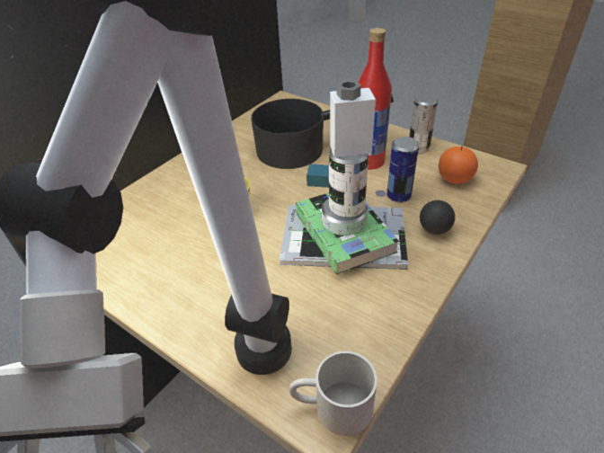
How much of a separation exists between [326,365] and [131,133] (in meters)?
0.40

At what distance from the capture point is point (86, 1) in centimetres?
82.0

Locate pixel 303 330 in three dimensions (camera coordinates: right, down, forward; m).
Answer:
(0.003, 0.168, 0.738)

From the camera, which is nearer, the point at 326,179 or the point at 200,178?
the point at 200,178

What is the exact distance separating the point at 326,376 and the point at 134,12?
501 millimetres

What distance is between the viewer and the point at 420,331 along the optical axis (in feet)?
2.38

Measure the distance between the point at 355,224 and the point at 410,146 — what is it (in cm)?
20.1

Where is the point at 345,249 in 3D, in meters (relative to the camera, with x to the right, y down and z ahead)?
(0.078, 0.041, 0.810)

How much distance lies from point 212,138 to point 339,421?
1.309 ft

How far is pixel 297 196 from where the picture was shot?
99.5 centimetres

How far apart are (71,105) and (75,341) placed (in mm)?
177

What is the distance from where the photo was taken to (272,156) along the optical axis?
1.06m

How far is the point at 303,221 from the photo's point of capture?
35.52 inches

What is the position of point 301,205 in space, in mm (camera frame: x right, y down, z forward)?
(0, -42, 906)

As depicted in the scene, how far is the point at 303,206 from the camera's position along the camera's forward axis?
0.90 meters

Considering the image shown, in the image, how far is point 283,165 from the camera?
3.501 ft

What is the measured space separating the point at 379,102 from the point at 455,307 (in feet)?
3.18

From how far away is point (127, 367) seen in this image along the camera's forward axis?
35.8cm

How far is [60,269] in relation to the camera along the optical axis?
0.36m
